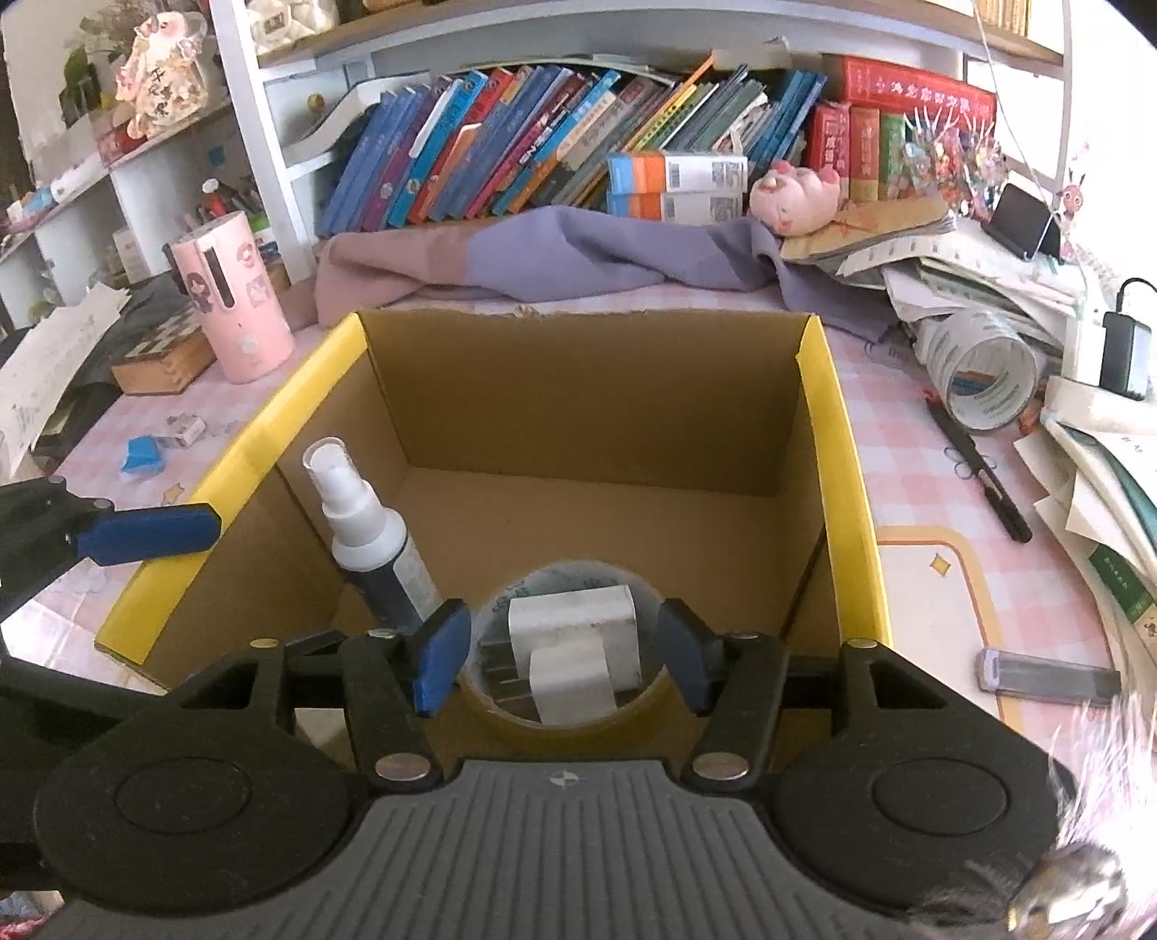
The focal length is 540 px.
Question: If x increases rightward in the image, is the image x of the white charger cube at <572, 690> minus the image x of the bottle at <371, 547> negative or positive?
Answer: positive

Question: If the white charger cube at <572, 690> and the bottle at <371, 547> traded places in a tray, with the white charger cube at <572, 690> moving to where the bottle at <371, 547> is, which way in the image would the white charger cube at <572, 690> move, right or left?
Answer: left

